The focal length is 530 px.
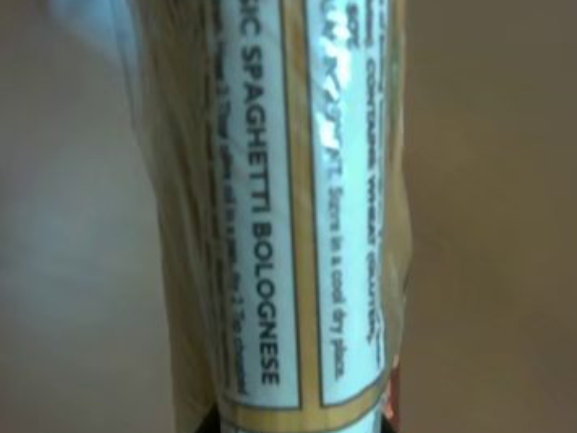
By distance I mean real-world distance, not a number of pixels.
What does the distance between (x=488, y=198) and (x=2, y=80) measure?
0.43 m

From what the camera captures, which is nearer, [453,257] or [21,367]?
[21,367]

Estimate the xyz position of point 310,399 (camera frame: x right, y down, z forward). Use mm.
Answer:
(3, 21, 60)

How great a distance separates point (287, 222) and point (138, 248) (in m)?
0.27

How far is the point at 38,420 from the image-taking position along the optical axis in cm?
26.8

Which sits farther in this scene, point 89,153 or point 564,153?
point 564,153

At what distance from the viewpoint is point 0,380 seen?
0.26 metres

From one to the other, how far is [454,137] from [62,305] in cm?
37.5

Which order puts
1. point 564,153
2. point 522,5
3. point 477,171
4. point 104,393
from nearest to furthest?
point 104,393 < point 522,5 < point 564,153 < point 477,171

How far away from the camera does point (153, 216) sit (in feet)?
1.03

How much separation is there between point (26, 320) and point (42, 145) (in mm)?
92

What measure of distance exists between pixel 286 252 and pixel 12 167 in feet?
0.85

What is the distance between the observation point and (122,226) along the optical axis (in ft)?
1.00

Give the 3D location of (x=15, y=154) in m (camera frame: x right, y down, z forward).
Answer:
(-0.140, -0.032, 0.275)

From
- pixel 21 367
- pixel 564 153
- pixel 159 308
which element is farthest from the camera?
pixel 564 153

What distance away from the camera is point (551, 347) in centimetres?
57.6

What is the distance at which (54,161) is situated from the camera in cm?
28.6

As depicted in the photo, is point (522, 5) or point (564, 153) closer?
point (522, 5)

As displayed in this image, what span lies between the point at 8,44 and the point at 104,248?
0.12 m

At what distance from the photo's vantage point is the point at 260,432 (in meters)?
0.06

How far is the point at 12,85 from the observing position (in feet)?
0.91

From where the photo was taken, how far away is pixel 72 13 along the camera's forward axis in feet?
0.98

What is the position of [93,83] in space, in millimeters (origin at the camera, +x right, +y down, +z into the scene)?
(-110, -75, 303)
